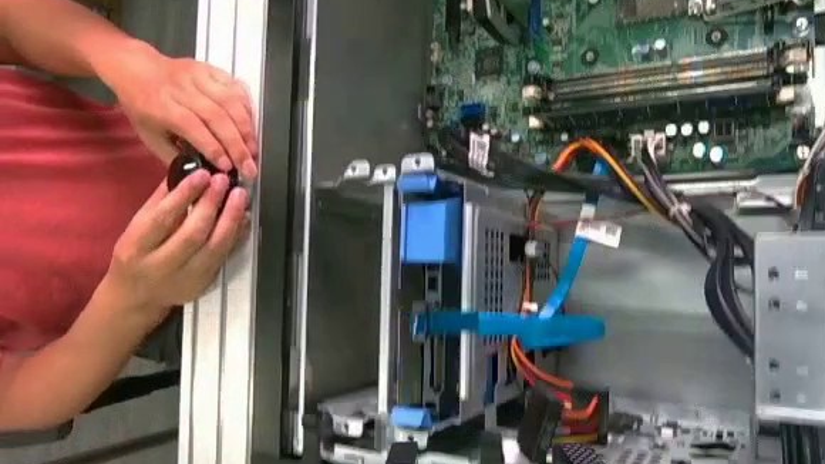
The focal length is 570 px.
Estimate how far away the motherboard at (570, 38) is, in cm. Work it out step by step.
Actual span ≈ 24.4 cm
Edge pixels: (433, 38), (812, 38)
Span in pixels = 812 - 433 = 379 px
Depth = focal length · actual span / span in pixels = 570 · 24.4 / 379 = 36.7 cm
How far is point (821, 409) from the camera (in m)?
0.178
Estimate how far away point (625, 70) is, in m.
0.350
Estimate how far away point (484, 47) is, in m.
0.403
